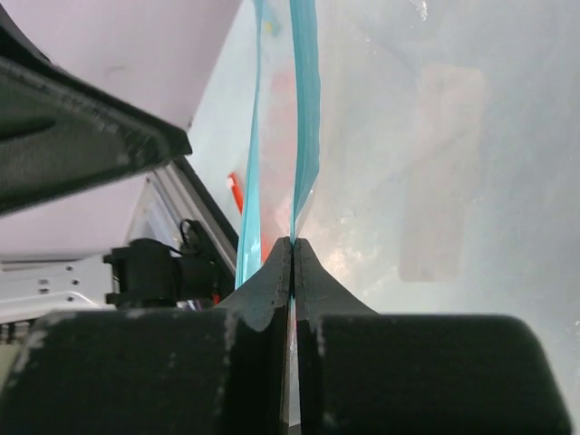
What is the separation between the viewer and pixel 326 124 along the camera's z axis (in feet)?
1.28

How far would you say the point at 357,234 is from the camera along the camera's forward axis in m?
0.35

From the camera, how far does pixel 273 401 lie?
65 mm

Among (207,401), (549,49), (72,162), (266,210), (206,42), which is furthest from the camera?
(206,42)

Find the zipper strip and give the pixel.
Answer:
(305,109)

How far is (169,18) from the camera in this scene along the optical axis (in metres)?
0.55

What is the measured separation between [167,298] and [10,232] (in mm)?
438

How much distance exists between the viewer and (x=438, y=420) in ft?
0.10

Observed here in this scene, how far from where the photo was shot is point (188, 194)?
589 mm

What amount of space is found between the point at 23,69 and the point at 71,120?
0.02 m

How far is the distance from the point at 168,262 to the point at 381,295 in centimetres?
27.6

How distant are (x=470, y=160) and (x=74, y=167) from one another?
10.73 inches

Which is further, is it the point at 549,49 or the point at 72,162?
the point at 549,49

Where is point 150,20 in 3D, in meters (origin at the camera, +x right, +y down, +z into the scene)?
(-0.222, -0.308, 0.543)

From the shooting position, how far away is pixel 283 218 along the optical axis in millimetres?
427

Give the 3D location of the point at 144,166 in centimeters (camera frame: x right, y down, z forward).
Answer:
(-5.5, -2.0, 13.1)

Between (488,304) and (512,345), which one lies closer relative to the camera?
(512,345)

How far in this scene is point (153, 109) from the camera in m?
0.64
